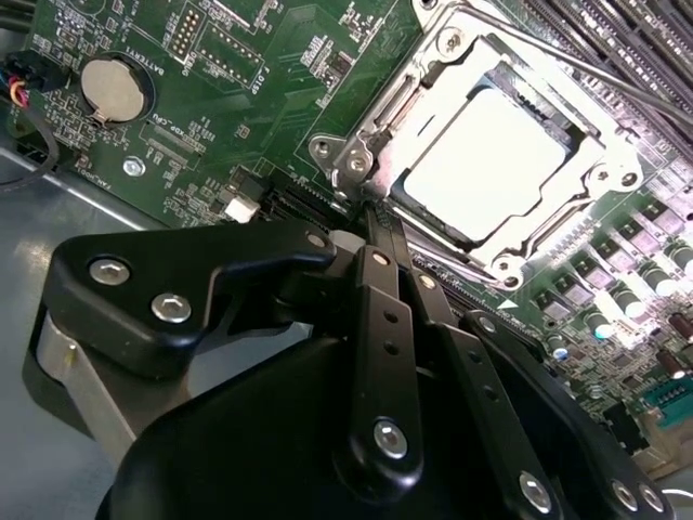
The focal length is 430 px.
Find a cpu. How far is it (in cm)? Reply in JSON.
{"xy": [488, 146], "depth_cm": 14.0}
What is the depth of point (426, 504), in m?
0.066
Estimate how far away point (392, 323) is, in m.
0.092
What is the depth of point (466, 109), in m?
0.134
